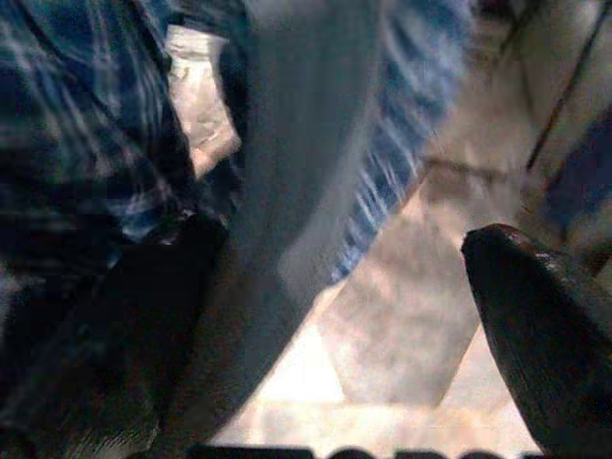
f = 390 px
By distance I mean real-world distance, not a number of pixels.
For the log: distance between the spot at (197, 271) and the spot at (426, 285)? Roughly is fine.
about 916 mm
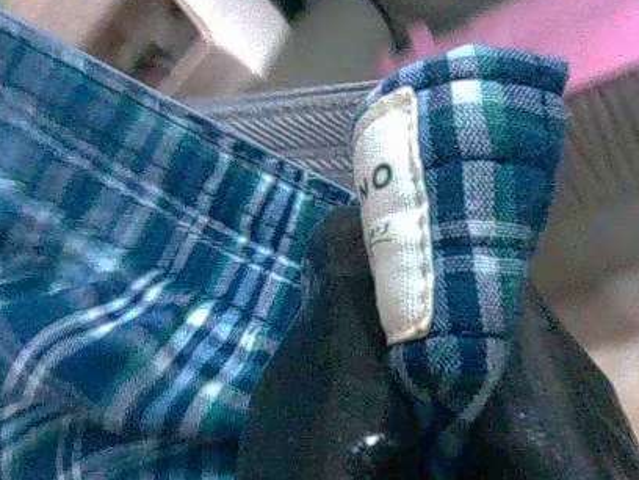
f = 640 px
For the log: distance between the spot at (487, 289) and the spot at (423, 203)? Roughly is fine.
about 10 mm
